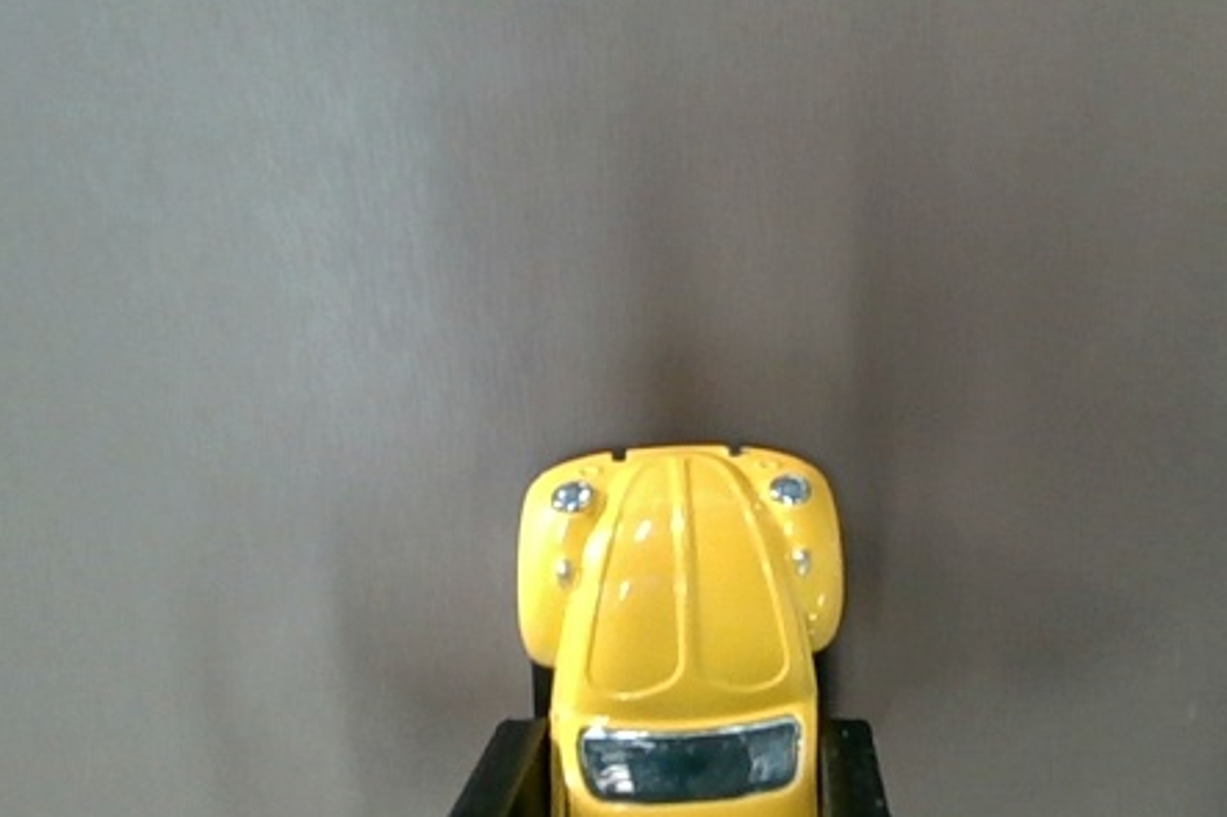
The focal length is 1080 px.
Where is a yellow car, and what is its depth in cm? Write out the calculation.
Position in the image: (679, 569)
Edges: (552, 735), (815, 735)
Apparent size = 815 - 552 = 263 px
True size: about 3.5 cm
Depth = focal length * true size / apparent size = 1080 * 3.5 / 263 = 14.4 cm
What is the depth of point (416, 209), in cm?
16.0
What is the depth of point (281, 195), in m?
0.158
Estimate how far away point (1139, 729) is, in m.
0.182
